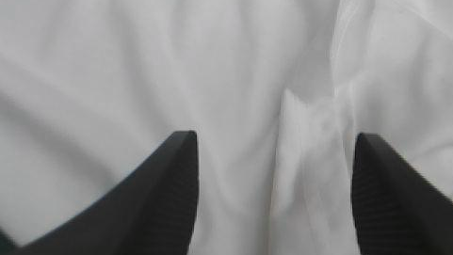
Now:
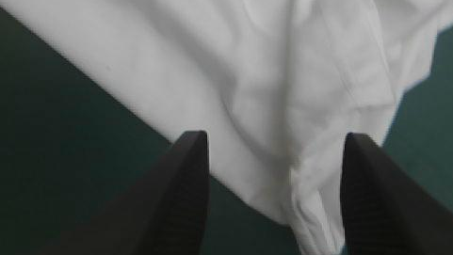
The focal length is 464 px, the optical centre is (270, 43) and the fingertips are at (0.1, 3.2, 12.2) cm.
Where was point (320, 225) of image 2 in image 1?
out of view
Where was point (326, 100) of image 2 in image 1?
out of view
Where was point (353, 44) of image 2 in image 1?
[342, 253]
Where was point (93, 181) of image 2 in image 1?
out of view
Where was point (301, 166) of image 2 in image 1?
out of view
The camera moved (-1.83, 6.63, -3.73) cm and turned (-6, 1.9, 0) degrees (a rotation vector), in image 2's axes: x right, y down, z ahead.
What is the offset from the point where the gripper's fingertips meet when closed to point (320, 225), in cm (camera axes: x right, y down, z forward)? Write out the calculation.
Same point in image 1: out of view, so can't triangulate
Estimated depth ≈ 25.8 cm
Right of the camera = (x - centre x) · depth / focal length = (320 - 270) · 25.8 / 464 = 2.8 cm
Down from the camera = (y - centre y) · depth / focal length = (225 - 43) · 25.8 / 464 = 10.1 cm
From the fingertips = (right, down, depth) - fingertips = (2.8, 10.1, 25.8) - (0.1, 3.2, 12.2) = (2.7, 6.9, 13.6) cm
Between the fingers? no
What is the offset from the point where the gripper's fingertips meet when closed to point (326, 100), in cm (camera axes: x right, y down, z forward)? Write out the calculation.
Same point in image 1: out of view, so can't triangulate
Estimated depth ≈ 26.6 cm
Right of the camera = (x - centre x) · depth / focal length = (326 - 270) · 26.6 / 464 = 3.2 cm
Down from the camera = (y - centre y) · depth / focal length = (100 - 43) · 26.6 / 464 = 3.3 cm
From the fingertips = (right, down, depth) - fingertips = (3.2, 3.3, 26.6) - (0.1, 3.2, 12.2) = (3.1, 0.1, 14.4) cm
Between the fingers? no
